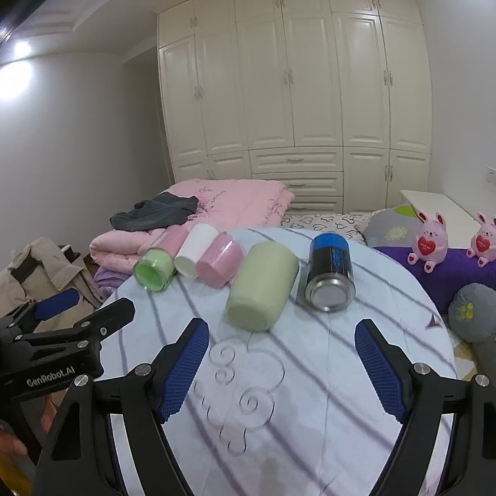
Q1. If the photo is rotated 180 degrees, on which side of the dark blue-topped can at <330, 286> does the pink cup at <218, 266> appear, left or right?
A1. Right.

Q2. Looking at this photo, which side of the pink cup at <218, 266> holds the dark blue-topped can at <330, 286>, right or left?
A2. Right.

